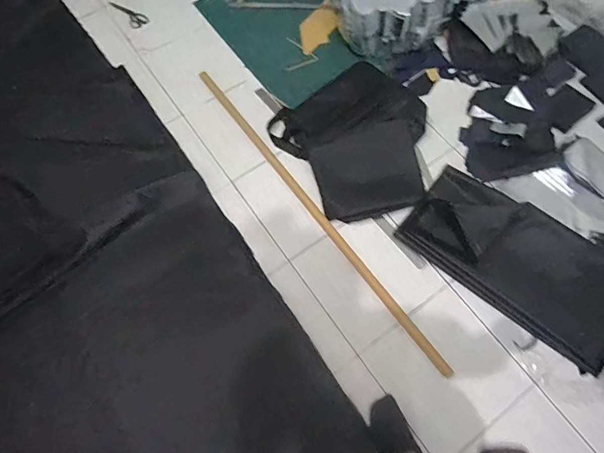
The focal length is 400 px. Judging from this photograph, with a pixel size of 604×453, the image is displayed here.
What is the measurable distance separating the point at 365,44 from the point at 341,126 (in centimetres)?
40.0

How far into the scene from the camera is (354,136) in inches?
61.49

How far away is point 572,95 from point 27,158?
2.220m

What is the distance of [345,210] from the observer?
4.865ft

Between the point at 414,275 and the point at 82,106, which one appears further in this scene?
the point at 82,106

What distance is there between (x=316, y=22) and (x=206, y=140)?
0.738m

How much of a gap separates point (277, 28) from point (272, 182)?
0.817 metres

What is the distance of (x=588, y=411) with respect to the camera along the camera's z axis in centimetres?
116.9

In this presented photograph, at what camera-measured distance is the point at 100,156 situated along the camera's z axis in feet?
5.282

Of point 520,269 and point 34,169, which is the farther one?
point 34,169

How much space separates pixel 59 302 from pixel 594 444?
1.766 m

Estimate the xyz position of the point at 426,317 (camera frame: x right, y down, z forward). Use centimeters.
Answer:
(41.9, 30.6, 130.9)

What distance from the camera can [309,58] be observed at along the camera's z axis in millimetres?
1711

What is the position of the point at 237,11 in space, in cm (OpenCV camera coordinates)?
(-29.4, -99.6, 187.6)

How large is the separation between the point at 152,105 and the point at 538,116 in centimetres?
159.7

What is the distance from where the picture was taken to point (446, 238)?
1405 mm

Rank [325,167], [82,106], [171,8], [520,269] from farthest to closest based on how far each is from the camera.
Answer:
[171,8] > [82,106] > [325,167] > [520,269]

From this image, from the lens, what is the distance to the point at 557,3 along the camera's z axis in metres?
1.774

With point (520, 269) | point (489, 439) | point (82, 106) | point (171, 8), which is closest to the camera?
point (489, 439)

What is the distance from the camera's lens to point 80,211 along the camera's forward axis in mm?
1490

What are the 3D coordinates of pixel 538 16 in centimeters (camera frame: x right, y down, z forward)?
(101.6, -90.3, 165.0)

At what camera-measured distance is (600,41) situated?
5.420 ft

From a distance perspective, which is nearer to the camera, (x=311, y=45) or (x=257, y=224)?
(x=257, y=224)
